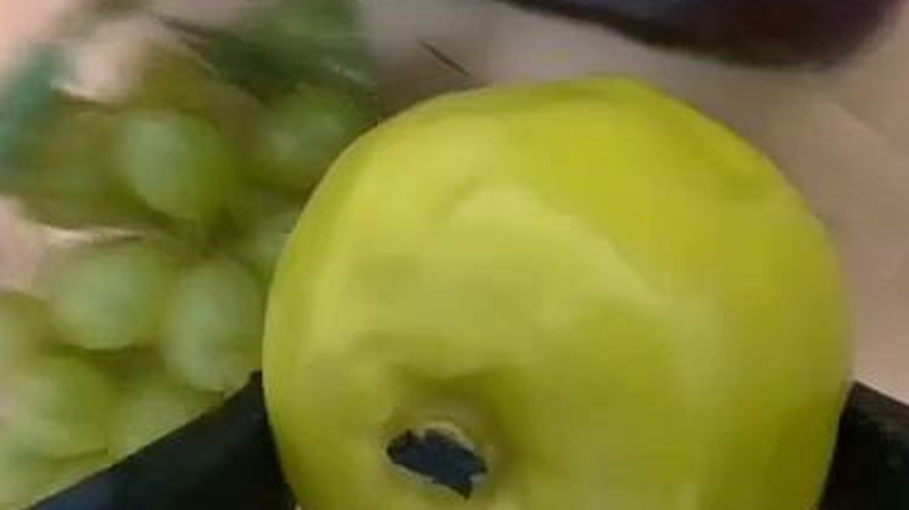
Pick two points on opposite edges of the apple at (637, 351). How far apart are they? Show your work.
Actual size ≈ 6.5 cm
Edges: (264, 385), (846, 333)
Apparent size = √((846 - 264)² + (385 - 333)²) = 584 px
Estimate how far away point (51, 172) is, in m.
0.12
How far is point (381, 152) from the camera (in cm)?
8.5
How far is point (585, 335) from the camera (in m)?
0.07
